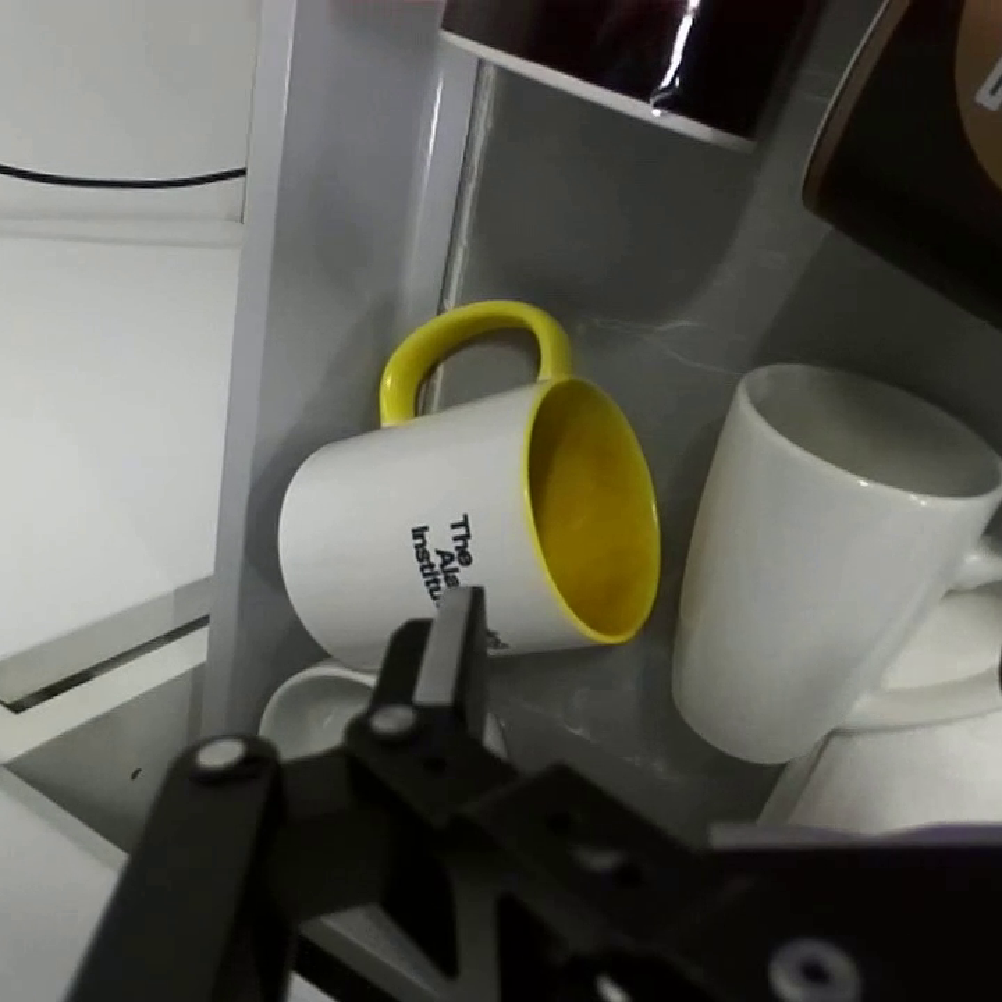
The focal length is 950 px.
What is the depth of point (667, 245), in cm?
29.9
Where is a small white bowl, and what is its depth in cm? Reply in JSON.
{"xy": [323, 693], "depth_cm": 35.7}
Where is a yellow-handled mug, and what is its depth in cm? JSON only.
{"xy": [490, 496], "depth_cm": 25.9}
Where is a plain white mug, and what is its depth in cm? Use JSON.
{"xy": [855, 489], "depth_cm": 21.8}
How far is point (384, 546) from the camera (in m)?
0.28
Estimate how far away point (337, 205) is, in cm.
30.0
